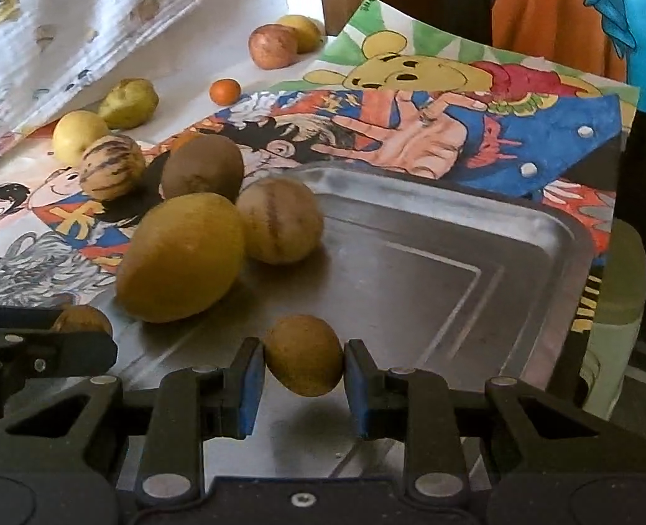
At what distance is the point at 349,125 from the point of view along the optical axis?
1.205 ft

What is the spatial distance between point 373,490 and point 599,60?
29.60 inches

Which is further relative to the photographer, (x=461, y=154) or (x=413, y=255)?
(x=461, y=154)

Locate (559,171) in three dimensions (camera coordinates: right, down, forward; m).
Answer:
(0.148, -0.055, 0.260)

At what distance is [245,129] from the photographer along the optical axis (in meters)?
0.407

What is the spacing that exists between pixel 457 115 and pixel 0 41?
0.415 m

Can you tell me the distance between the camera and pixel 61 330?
165mm

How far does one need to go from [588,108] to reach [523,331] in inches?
7.21

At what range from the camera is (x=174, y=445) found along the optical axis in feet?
0.219

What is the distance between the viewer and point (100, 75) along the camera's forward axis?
0.429 m

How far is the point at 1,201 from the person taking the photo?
361 mm

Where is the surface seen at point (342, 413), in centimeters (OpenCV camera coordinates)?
(0.8, 5.8, 17.1)

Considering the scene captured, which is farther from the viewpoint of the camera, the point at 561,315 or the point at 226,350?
the point at 226,350

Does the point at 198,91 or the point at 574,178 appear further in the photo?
the point at 198,91

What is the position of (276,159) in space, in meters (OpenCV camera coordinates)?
(-0.035, -0.079, 0.352)

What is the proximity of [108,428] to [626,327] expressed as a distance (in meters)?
0.641

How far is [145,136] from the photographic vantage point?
436 mm

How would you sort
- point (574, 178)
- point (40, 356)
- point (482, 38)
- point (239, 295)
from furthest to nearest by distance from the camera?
point (482, 38), point (574, 178), point (239, 295), point (40, 356)

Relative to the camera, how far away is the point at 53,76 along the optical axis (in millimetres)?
394

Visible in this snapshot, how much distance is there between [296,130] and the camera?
15.36 inches

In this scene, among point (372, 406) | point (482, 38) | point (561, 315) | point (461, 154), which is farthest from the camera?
point (482, 38)

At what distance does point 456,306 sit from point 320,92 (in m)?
0.278

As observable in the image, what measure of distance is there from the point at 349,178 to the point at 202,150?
9.5 centimetres
